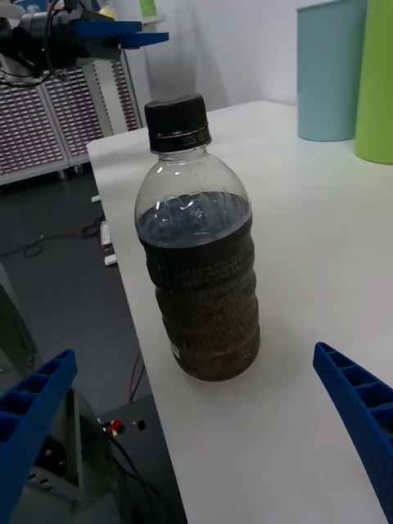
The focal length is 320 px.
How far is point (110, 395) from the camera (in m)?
1.16
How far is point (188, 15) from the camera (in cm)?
142.7
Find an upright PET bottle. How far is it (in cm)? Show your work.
Pixel: (199, 246)
Endpoints: (144, 248), (249, 230)
Size in the image = √((249 − 144)² + (248 − 230)²) = 107 px
Physical size ≈ 6.0 cm
Distance from the camera = focal length × physical size ÷ size in the image = 320 × 6.0 ÷ 107 = 17.9 cm
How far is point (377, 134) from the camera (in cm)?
49.1
